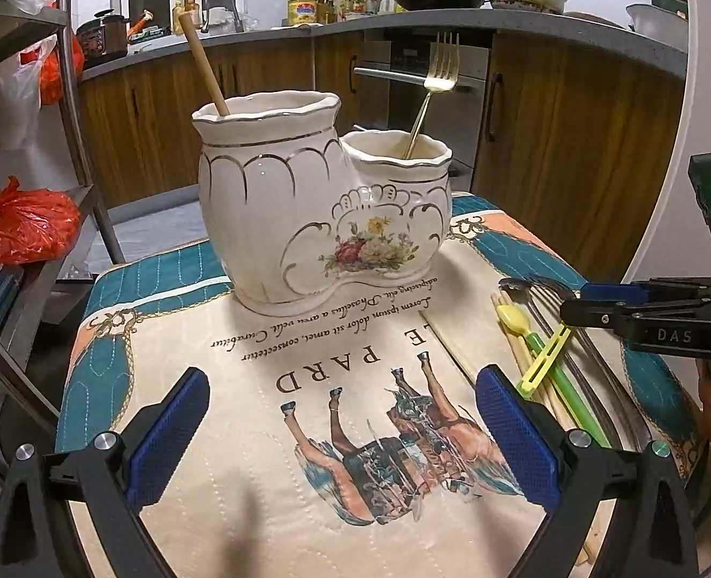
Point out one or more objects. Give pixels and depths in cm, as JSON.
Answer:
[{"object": "printed mat", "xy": [247, 401], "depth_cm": 16.7}, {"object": "gold fork", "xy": [430, 89], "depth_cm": 23.0}, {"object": "ceramic holder", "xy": [312, 207], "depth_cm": 16.7}]

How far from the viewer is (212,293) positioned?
23.0 centimetres

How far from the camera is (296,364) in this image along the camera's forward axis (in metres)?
0.19

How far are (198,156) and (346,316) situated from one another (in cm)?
144.8

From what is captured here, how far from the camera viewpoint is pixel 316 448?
0.492 feet

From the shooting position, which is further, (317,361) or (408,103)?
(408,103)

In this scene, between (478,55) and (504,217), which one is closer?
(504,217)

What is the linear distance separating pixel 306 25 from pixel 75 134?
1125 mm

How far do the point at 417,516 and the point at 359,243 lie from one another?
15.7 cm

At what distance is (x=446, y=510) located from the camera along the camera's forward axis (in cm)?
12.4

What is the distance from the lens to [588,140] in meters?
0.40

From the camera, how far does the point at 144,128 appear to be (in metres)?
1.10

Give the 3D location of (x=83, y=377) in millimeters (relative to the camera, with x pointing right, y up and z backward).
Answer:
(-179, -61, -159)

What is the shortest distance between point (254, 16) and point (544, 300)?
2.05 metres

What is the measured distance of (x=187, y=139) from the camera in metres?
1.24

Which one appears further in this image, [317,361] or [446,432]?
[317,361]

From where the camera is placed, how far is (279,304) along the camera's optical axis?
0.696 feet

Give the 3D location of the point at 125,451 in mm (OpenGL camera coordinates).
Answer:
(-56, -41, -60)
